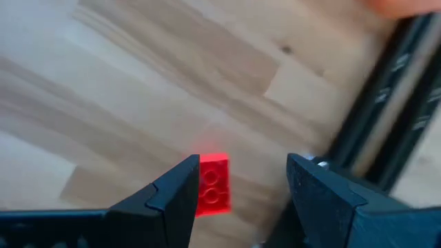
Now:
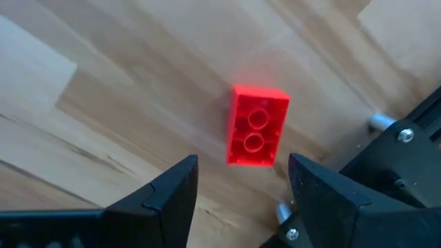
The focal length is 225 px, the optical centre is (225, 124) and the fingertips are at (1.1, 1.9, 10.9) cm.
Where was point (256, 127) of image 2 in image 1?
[210, 183]
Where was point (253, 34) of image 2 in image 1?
[196, 119]
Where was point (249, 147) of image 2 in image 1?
[209, 200]
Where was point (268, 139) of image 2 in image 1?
[222, 191]
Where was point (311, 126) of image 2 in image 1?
[257, 174]
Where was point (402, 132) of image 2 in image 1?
[319, 164]
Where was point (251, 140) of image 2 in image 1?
[209, 194]
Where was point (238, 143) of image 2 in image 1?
[200, 199]
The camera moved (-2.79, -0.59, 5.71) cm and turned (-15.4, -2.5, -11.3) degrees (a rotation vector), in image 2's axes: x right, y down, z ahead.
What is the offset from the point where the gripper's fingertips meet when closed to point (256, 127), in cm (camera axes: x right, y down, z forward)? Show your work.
Same point in image 1: (210, 183)
Lens distortion: small
Without the rotation = (210, 183) rotated by (15.4, 2.5, 11.3) degrees = (215, 119)
Shift in x = 215 - 256 = -41 px
Pixels from centre = 215 - 225 = -10 px
Depth = (focal length × move right - pixels from centre × move ahead) / shift = (225 × (-2.79) - (-10) × 5.71) / (-41) = (-627.75 - (-57.1)) / (-41) = -570.65 / (-41) = 13.9 cm
Right of the camera = (x - centre x) × depth / focal length = (256 - 225) × 13.9 / 225 = 1.9 cm
Down from the camera = (y - centre y) × depth / focal length = (127 - 124) × 13.9 / 225 = 0.2 cm
Offset = (right, down, depth) - fingertips = (1.9, 0.2, 13.9) - (1.1, 1.9, 10.9) = (0.8, -1.7, 3.0) cm
Would the fingertips close on that exact spot? no
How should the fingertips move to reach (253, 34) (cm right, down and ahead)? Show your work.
Same point in image 1: (196, 119)
Lens distortion: small
Without the rotation = (196, 119) rotated by (15.4, 2.5, 11.3) degrees = (213, 52)
Shift in x = 213 - 253 = -40 px
Pixels from centre = 213 - 225 = -12 px
Depth = (focal length × move right - pixels from centre × move ahead) / shift = (225 × (-2.79) - (-12) × 5.71) / (-40) = (-627.75 - (-68.52)) / (-40) = -559.23 / (-40) = 14.0 cm
Right of the camera = (x - centre x) × depth / focal length = (253 - 225) × 14.0 / 225 = 1.7 cm
Down from the camera = (y - centre y) × depth / focal length = (34 - 124) × 14.0 / 225 = -5.6 cm
Offset = (right, down, depth) - fingertips = (1.7, -5.6, 14.0) - (1.1, 1.9, 10.9) = (0.6, -7.5, 3.1) cm
Would the fingertips close on that exact spot? no
